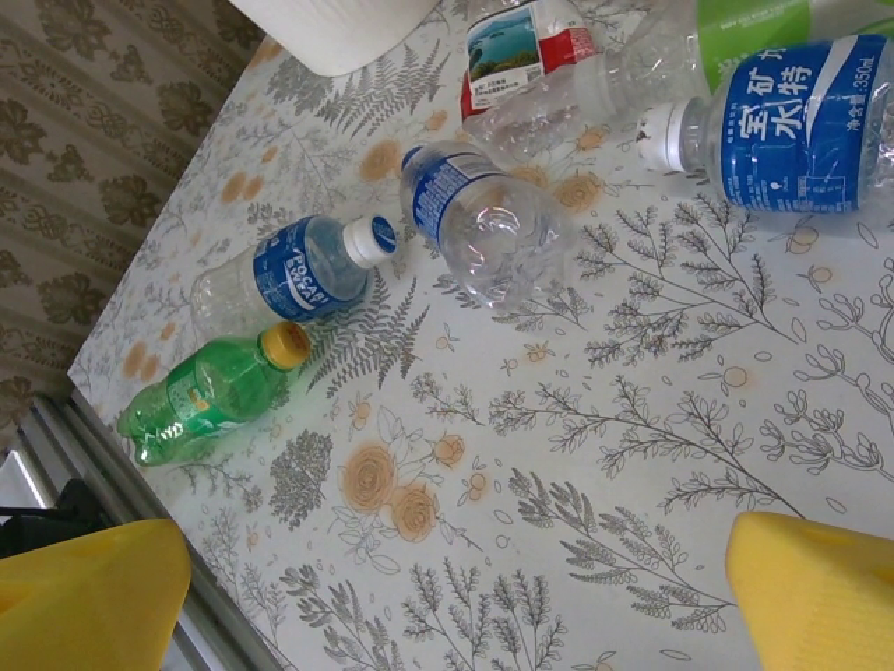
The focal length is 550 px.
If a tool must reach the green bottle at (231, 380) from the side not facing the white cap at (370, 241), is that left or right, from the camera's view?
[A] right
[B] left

B

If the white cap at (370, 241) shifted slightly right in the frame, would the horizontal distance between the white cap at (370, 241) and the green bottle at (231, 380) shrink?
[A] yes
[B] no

B

